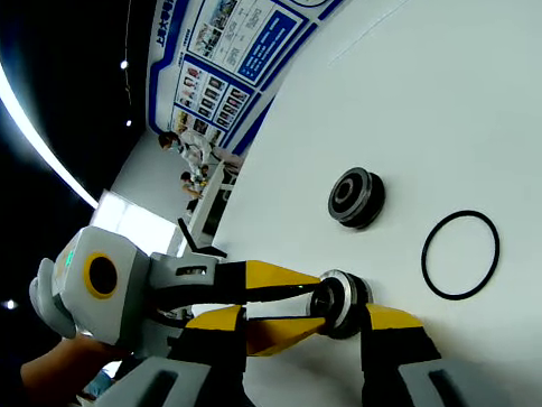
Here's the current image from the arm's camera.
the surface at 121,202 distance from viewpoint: 3.805 meters
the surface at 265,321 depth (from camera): 0.119 meters
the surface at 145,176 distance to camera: 4.101 meters
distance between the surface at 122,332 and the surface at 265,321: 0.090 meters
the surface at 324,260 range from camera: 0.181 meters
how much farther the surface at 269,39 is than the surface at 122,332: 1.919 meters
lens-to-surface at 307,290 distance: 0.138 meters
